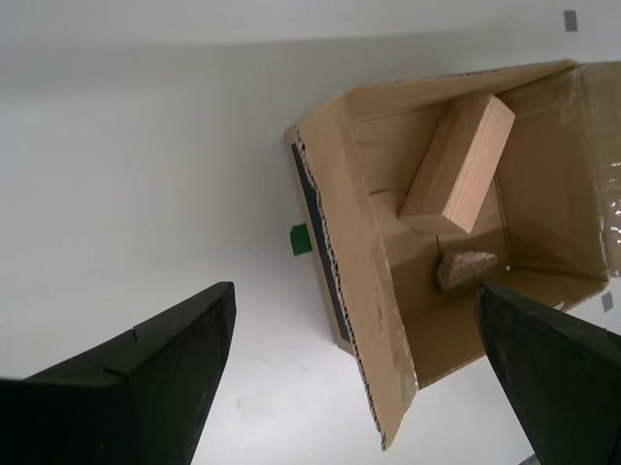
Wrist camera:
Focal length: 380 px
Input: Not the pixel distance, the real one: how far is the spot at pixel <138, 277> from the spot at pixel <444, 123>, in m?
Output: 0.302 m
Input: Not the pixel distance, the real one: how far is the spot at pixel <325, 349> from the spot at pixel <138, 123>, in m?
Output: 0.239 m
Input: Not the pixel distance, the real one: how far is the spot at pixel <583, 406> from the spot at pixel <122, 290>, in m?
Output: 0.282 m
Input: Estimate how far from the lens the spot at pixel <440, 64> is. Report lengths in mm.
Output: 388 mm
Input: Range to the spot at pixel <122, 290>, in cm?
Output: 27.6 cm
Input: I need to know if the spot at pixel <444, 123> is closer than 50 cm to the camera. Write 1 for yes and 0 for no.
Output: 1
